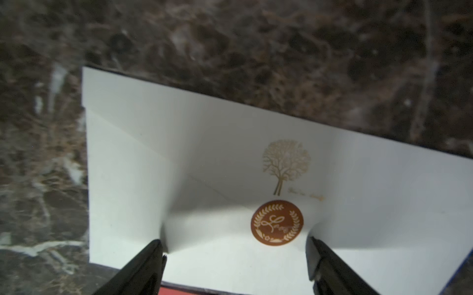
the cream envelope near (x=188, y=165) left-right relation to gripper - left
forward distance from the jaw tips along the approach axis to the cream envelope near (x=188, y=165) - 1.3 centimetres
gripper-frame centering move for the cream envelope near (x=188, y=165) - 2.5 centimetres left / 4.2 centimetres up
